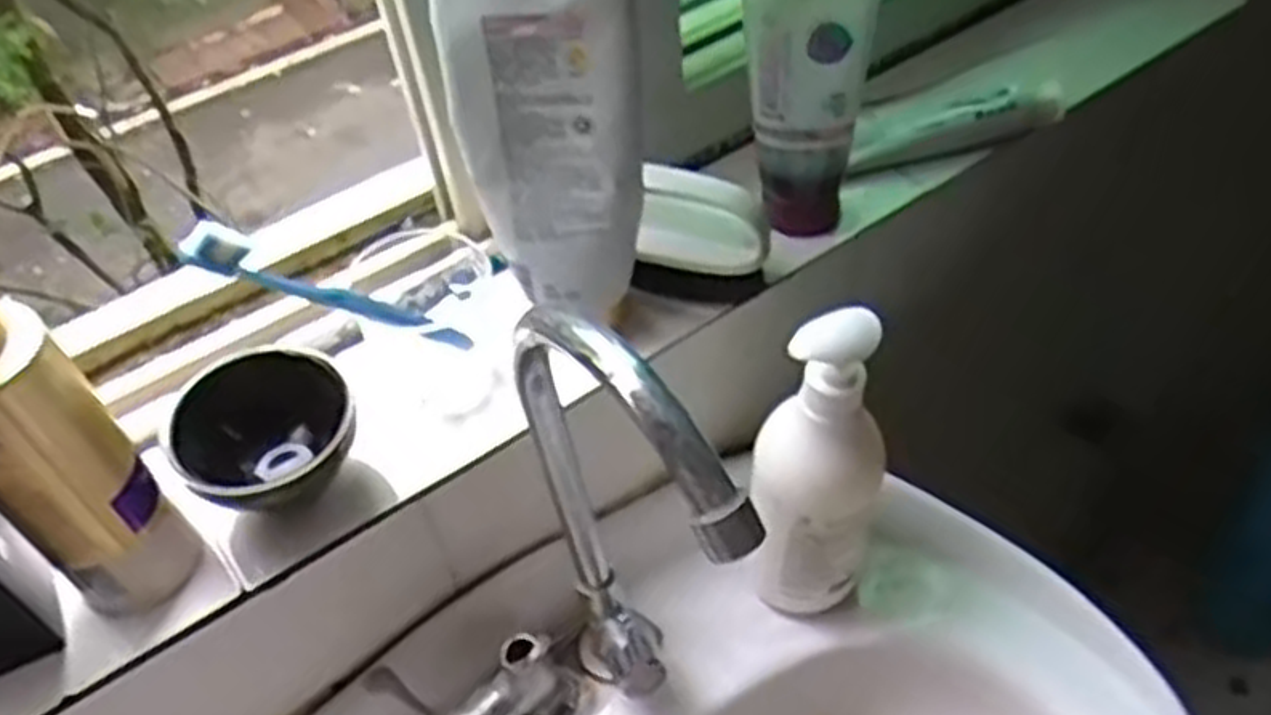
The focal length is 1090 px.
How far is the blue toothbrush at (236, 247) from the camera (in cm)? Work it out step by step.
Edge pixels: (179, 241), (472, 339)
Physical span across the view ≈ 14.0 cm
Span in pixels = √((472 - 179)² + (339 - 241)²) = 309 px
Distance = focal length · physical span / span in pixels = 1090 · 14.0 / 309 = 49.4 cm
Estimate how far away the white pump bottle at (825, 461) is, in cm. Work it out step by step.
Edge pixels: (817, 316), (817, 615)
Physical span across the view ≈ 16.0 cm
Span in pixels = 615 - 316 = 299 px
Distance = focal length · physical span / span in pixels = 1090 · 16.0 / 299 = 58.3 cm
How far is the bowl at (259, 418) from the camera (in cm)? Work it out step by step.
Edge pixels: (164, 429), (355, 429)
Physical span across the view ≈ 9.2 cm
Span in pixels = 355 - 164 = 191 px
Distance = focal length · physical span / span in pixels = 1090 · 9.2 / 191 = 52.5 cm
